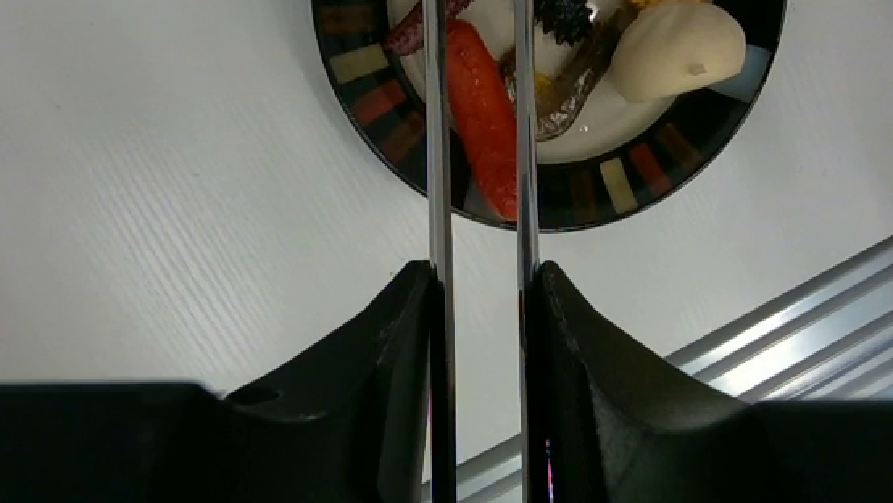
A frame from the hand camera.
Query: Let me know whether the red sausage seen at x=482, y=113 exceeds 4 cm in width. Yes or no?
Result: No
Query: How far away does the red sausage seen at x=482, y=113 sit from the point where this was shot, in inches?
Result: 11.1 in
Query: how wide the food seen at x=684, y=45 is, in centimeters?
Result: 5.6 cm
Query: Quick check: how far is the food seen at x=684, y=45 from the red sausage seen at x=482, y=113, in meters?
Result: 0.090 m
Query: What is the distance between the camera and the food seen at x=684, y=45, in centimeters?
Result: 26.1 cm
